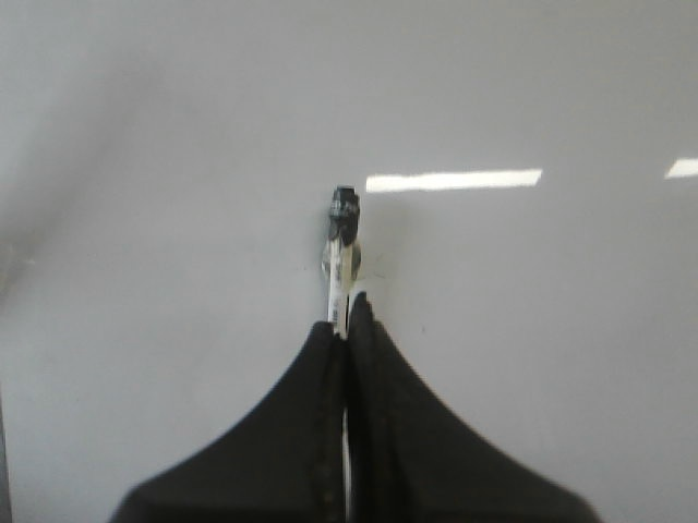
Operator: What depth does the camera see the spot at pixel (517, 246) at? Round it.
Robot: Roughly 0.41 m
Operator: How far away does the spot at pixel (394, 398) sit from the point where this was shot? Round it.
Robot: Roughly 0.09 m
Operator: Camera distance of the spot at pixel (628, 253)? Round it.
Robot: Roughly 0.41 m
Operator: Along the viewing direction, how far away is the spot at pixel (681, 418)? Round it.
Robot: Roughly 0.42 m
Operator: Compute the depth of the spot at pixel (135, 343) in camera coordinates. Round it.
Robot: Roughly 0.40 m
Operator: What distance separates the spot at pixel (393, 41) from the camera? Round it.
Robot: Roughly 0.40 m
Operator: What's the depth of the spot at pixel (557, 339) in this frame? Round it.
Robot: Roughly 0.41 m
